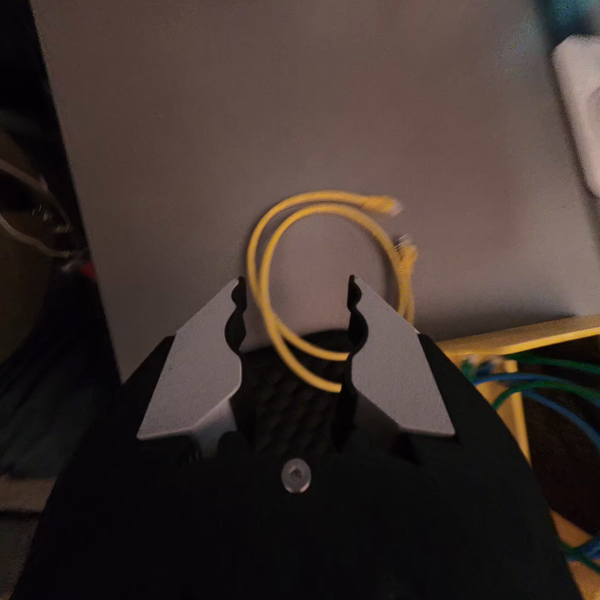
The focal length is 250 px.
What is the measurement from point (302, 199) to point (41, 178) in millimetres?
268

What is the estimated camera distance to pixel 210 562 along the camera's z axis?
4.0 cm

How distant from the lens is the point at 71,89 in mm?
192

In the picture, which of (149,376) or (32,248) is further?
(32,248)

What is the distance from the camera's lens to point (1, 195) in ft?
0.695

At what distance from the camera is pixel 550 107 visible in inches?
13.32

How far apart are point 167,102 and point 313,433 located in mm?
298

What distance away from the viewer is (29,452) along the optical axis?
259mm

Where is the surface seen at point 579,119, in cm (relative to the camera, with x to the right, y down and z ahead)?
(38.4, -24.7, 34.5)

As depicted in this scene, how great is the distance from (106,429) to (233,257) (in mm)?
167

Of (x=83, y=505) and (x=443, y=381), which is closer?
(x=83, y=505)

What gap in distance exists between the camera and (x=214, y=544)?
0.137 feet

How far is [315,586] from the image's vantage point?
0.124 feet

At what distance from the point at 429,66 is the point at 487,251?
0.222m

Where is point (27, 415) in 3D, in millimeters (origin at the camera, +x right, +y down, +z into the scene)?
(-280, 119, 258)

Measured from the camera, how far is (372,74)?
26.8 cm

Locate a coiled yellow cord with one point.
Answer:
(259, 247)
